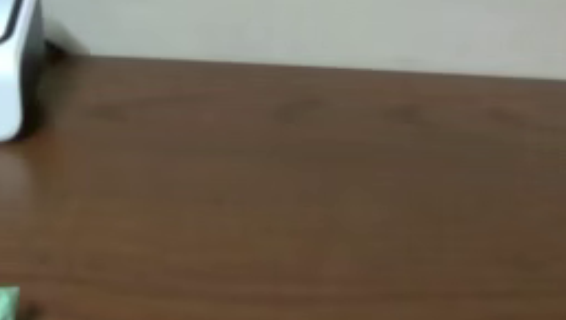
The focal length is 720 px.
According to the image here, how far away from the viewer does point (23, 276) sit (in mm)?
357

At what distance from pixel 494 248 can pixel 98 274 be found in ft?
0.699

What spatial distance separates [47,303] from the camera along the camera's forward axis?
340 mm

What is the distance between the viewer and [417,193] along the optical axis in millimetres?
440

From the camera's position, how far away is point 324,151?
0.480 m

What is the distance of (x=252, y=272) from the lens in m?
0.370

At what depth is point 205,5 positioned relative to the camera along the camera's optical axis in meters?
0.572

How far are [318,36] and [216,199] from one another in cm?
20.9

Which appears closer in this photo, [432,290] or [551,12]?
[432,290]

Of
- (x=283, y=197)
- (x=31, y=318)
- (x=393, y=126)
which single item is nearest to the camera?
(x=31, y=318)

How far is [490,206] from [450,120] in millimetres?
109

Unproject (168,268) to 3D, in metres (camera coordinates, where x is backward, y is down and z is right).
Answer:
(-0.369, 0.056, -0.060)

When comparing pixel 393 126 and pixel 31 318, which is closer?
pixel 31 318

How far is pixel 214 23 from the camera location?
0.579 m

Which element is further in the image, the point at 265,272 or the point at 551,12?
the point at 551,12

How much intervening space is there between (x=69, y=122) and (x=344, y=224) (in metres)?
0.216

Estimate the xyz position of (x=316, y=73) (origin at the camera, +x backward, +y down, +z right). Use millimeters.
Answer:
(-586, -69, 26)

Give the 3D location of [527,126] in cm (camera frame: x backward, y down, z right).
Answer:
(-52.1, -2.3, 17.2)

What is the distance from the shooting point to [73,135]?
0.483 meters

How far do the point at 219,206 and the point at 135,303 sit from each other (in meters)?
0.092

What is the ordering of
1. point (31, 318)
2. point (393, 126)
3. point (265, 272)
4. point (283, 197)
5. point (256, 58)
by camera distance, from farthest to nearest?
point (256, 58), point (393, 126), point (283, 197), point (265, 272), point (31, 318)

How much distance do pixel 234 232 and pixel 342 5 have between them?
0.803ft

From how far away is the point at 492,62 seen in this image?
0.587 meters
